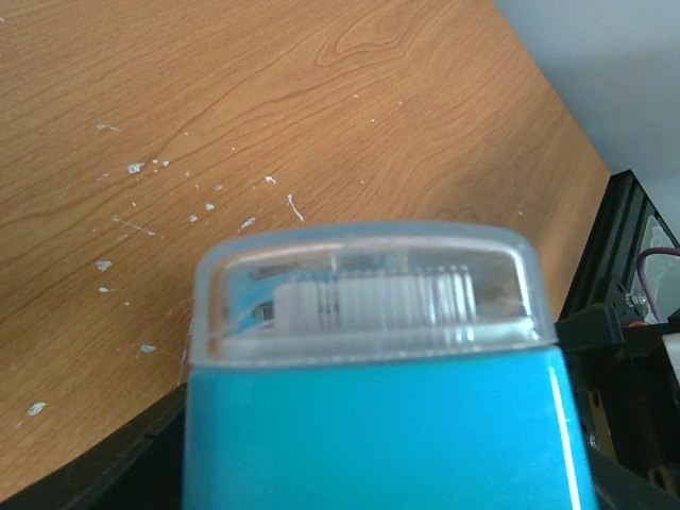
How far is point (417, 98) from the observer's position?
0.37m

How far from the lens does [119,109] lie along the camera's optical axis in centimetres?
22.8

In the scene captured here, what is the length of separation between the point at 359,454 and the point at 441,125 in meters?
0.36

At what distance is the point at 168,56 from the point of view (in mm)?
252

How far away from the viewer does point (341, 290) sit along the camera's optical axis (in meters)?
0.07

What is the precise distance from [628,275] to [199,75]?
50.3cm

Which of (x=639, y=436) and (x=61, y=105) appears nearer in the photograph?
(x=639, y=436)

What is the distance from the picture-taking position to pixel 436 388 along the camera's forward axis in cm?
6.0

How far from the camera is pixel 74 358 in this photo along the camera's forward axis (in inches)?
7.36

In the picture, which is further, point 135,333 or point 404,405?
point 135,333

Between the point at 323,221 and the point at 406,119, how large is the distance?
0.14 meters

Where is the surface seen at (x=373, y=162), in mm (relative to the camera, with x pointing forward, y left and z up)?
(321, -28, 73)

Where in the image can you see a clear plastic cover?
(367,292)

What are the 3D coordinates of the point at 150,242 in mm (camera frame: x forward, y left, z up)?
(218, 98, 7)

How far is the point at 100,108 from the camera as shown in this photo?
22.2 cm

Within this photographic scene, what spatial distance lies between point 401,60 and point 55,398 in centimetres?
35.9

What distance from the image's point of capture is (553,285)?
1.333 feet

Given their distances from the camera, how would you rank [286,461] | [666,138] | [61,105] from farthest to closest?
[666,138]
[61,105]
[286,461]
